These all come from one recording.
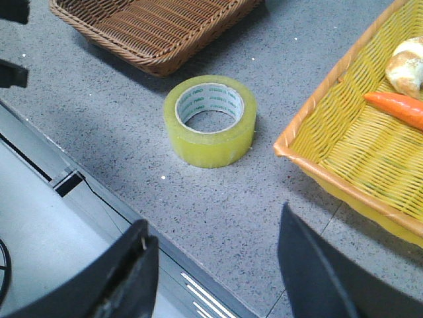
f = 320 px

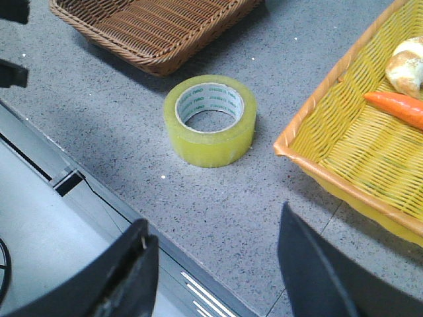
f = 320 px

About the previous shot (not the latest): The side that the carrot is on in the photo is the right.
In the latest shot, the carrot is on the right.
